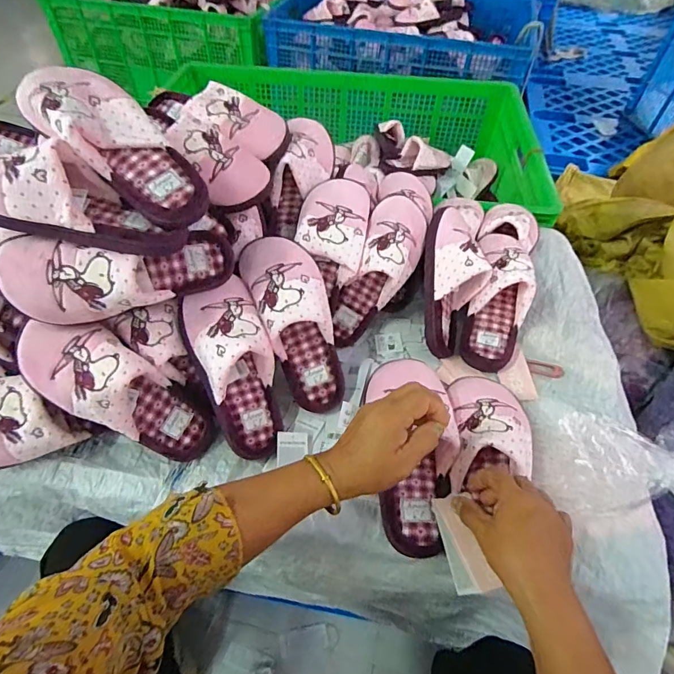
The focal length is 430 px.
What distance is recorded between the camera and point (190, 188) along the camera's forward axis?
0.460 meters

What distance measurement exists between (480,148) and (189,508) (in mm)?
1389

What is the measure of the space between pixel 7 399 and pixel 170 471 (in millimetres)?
199

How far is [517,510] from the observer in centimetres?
40.5

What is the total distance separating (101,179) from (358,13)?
5.381ft

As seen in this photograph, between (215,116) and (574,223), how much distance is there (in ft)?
3.636

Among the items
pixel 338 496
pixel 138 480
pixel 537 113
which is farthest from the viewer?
pixel 537 113

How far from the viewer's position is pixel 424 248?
661 millimetres

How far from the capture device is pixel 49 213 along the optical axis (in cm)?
41.3

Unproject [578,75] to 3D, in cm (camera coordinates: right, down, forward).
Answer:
(119.8, -130.1, 221.1)

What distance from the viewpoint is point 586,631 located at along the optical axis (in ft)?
1.125

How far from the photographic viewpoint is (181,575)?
1.134 feet

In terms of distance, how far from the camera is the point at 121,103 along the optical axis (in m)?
0.468

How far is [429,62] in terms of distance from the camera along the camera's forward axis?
158.1 cm

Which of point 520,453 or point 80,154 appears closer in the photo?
point 80,154

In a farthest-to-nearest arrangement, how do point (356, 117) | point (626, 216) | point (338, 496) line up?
point (356, 117) > point (626, 216) > point (338, 496)

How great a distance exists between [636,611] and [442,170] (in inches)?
42.63

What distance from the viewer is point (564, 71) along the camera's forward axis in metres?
2.230

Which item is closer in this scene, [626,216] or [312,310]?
[312,310]

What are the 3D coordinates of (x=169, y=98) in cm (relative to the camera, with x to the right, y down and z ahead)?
(-27.0, -38.3, 68.5)

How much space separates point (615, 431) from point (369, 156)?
987 mm

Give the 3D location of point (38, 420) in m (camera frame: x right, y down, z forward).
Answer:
(-0.338, 0.095, 0.475)

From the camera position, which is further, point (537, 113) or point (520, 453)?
point (537, 113)
